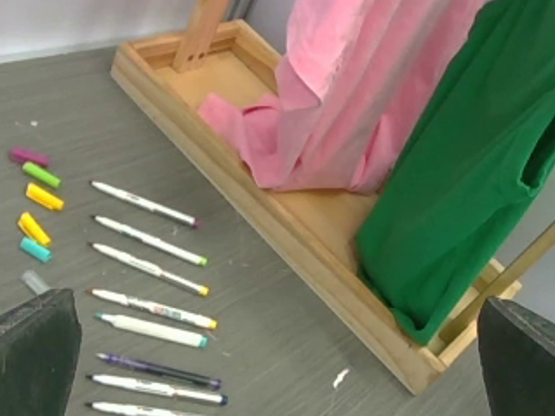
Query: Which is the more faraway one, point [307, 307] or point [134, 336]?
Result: Point [307, 307].
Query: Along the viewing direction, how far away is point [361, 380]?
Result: About 0.746 meters.
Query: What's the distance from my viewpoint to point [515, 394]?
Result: About 0.122 meters.
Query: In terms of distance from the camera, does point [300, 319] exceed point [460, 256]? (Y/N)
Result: Y.
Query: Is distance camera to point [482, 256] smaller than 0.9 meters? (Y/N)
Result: Y.
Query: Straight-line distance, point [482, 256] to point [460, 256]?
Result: About 0.022 meters.
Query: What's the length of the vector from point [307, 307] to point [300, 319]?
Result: About 0.021 meters.
